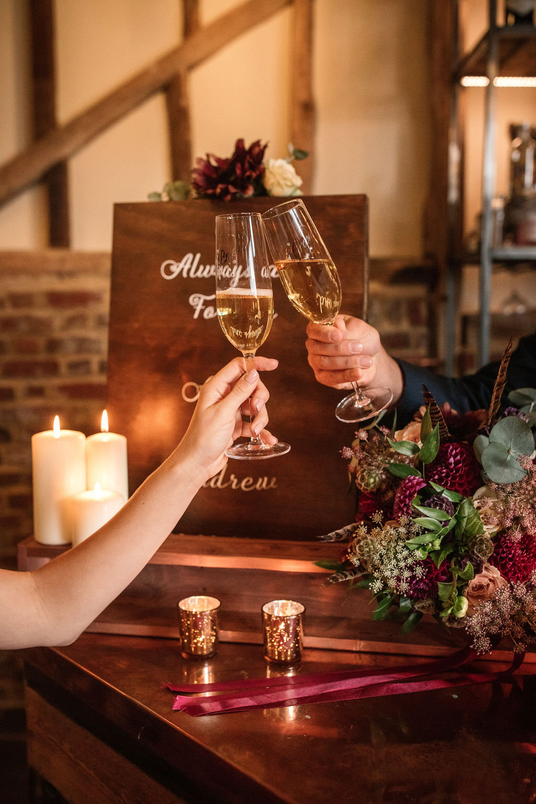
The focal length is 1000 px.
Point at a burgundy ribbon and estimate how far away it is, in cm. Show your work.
Location: (330, 685)
Endpoints: (175, 702), (522, 660)
Span in pixels = √((522 − 175)² + (702 − 660)²) = 350 px
Physical span ≈ 35.1 cm
Depth = focal length × physical span / span in pixels = 1000 × 35.1 / 350 = 100.3 cm
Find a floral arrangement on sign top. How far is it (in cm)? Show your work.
Location: (237, 176)
Endpoints: (148, 193), (308, 155)
Span in pixels = √((308 − 148)² + (193 − 155)²) = 164 px
Physical span ≈ 20.3 cm
Depth = focal length × physical span / span in pixels = 1000 × 20.3 / 164 = 123.8 cm
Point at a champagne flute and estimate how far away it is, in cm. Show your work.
Location: (244, 304)
Endpoints: (239, 212), (256, 458)
Span in pixels = √((256 − 239)² + (458 − 212)²) = 247 px
Physical span ≈ 25.1 cm
Depth = focal length × physical span / span in pixels = 1000 × 25.1 / 247 = 101.6 cm
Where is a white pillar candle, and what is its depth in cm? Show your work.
Location: (55, 480)
Endpoints: (51, 543), (58, 419)
Span in pixels = √((58 − 51)² + (543 − 419)²) = 124 px
Physical span ≈ 14.7 cm
Depth = focal length × physical span / span in pixels = 1000 × 14.7 / 124 = 118.5 cm
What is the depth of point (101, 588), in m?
0.938
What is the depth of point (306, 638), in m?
1.084
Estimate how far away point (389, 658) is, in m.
1.063
